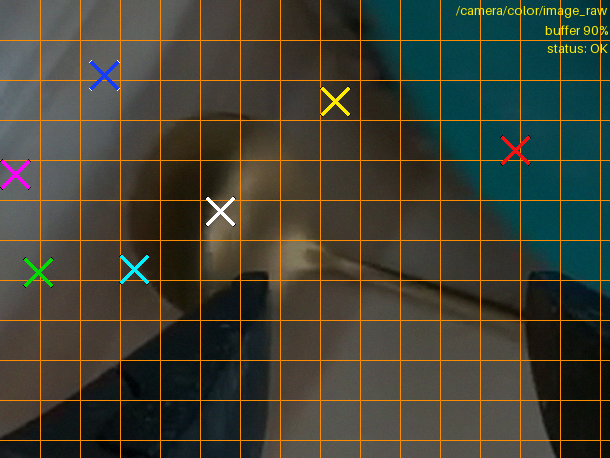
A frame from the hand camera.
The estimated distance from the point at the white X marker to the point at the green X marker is 4.6 centimeters.
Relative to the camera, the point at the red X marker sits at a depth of 18.5 centimeters.
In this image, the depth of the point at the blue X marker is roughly 18.0 centimeters.
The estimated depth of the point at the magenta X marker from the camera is 17.4 centimeters.
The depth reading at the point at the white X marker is 16.4 centimeters.
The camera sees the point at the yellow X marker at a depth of 19.6 centimeters.
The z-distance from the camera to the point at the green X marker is 17.5 centimeters.
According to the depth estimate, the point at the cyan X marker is 18.1 centimeters from the camera.
